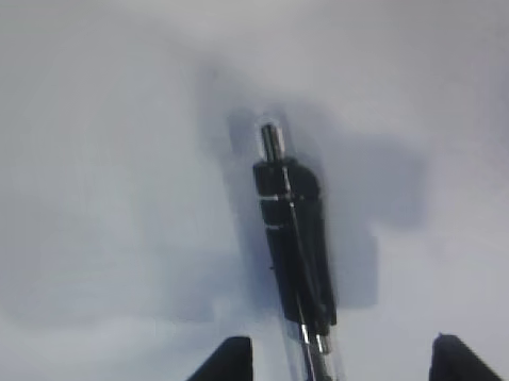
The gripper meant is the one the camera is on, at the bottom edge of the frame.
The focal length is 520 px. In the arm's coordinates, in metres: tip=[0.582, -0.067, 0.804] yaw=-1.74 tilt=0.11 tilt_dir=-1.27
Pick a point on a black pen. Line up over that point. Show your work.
Black pen: at (286, 184)
Spot straight below the gripper: (332, 325)
Offset right in the picture ≈ -0.012 m
Offset up in the picture ≈ 0.040 m
Picture right, in the arm's axes = (cos(yaw), sin(yaw)) = (cos(-1.74), sin(-1.74)) = (-0.168, -0.986)
Picture up, in the arm's axes = (-sin(yaw), cos(yaw)) = (0.986, -0.168)
Move = offset right * picture right + offset up * picture up = -0.012 * (-0.168, -0.986) + 0.040 * (0.986, -0.168) = (0.041, 0.005) m
Goal = tip + move = (0.582, -0.067) + (0.041, 0.005) = (0.623, -0.062) m
Distance to move = sqrt(0.041^2 + 0.005^2) = 0.041 m
Lined up before moving (within 0.02 m)? 0.041 >= 0.02, so no
